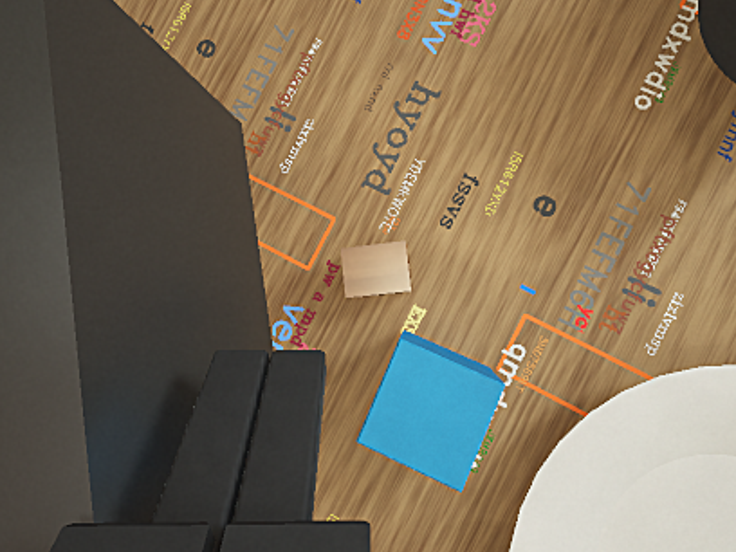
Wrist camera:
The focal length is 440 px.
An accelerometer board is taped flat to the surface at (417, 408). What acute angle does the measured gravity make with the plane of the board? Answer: 90 deg
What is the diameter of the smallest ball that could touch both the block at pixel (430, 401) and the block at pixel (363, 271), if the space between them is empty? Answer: 1.7 cm
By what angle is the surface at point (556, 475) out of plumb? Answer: 67 deg
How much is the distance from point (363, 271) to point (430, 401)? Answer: 5.7 cm
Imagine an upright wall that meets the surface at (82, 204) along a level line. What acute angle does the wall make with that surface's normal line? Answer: 90 deg
